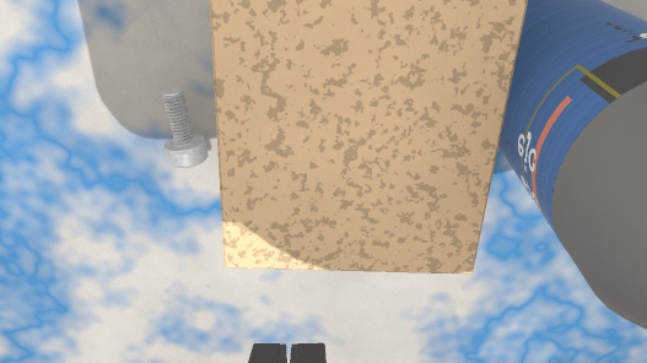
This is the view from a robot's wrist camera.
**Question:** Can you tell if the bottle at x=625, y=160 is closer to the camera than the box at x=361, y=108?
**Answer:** yep

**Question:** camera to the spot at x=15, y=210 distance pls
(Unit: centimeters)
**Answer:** 24.1 centimeters

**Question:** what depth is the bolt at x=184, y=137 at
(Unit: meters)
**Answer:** 0.214 meters

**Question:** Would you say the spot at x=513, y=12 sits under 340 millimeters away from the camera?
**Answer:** yep

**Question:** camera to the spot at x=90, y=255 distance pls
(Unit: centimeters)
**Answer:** 25.2 centimeters

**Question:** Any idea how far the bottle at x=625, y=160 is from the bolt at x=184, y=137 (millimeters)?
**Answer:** 155 millimeters

